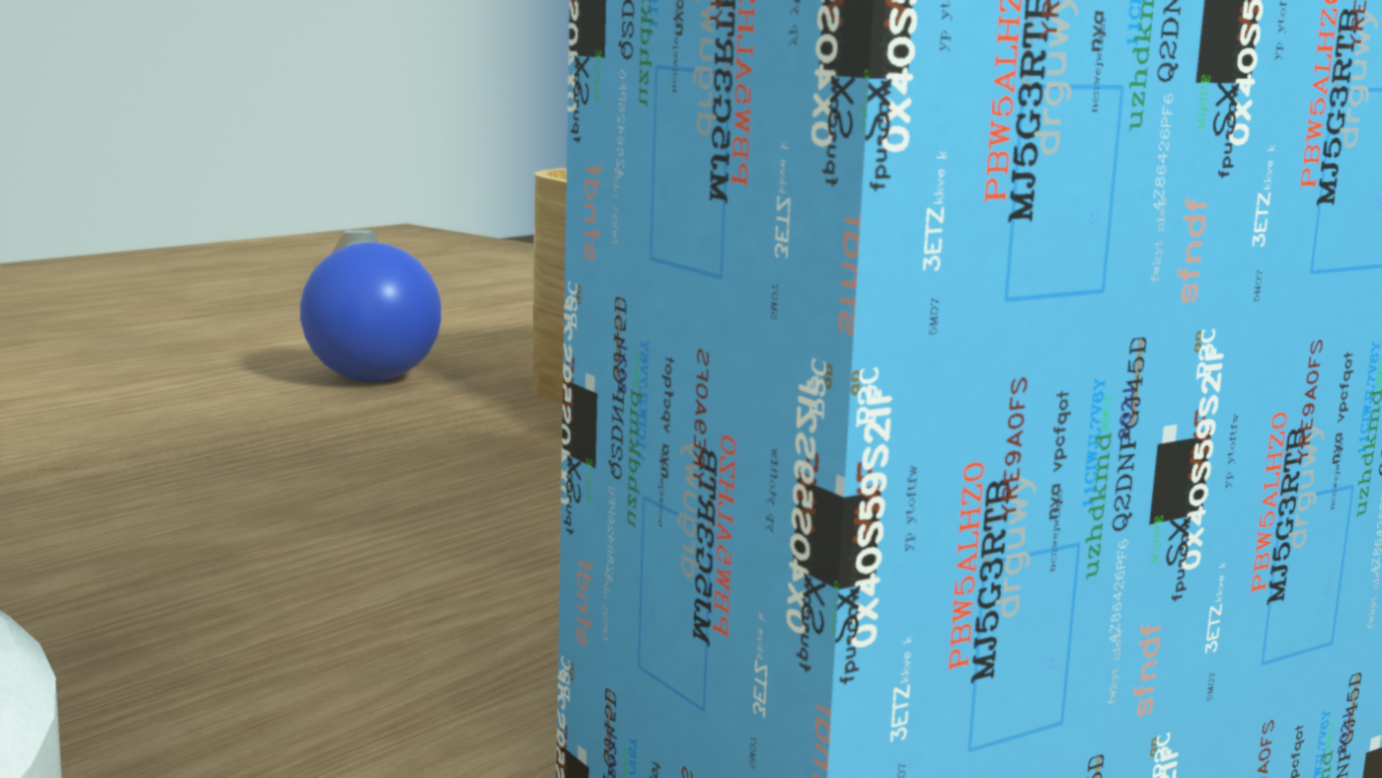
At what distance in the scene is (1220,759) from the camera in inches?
8.42

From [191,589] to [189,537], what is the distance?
3.3 cm

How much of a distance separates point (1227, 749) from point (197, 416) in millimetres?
314

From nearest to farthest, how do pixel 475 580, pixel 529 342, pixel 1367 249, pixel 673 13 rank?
pixel 673 13, pixel 1367 249, pixel 475 580, pixel 529 342

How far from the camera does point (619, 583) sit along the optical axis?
0.683 ft

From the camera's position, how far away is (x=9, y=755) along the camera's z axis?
0.171m

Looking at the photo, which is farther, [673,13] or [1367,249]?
[1367,249]

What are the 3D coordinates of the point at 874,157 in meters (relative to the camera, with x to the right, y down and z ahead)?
(0.018, -0.023, 0.159)

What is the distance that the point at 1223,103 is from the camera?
18.6 cm

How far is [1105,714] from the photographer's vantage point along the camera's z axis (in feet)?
0.650

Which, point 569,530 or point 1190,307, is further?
point 569,530

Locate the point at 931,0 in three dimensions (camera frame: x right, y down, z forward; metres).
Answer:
(0.024, -0.039, 0.159)

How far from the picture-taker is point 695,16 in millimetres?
181

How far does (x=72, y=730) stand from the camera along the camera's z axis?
0.822ft

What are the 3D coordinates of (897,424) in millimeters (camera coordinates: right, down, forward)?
(22, 4, 169)

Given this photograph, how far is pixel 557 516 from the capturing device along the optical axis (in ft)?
1.200

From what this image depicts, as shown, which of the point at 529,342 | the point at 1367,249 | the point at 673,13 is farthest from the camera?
the point at 529,342

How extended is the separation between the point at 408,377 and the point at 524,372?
0.123 ft

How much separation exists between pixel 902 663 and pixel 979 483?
0.072 feet

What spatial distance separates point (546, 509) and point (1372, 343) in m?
0.204

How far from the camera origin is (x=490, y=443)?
16.76 inches

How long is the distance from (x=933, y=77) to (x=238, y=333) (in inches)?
17.17

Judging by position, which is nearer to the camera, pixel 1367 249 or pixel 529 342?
pixel 1367 249
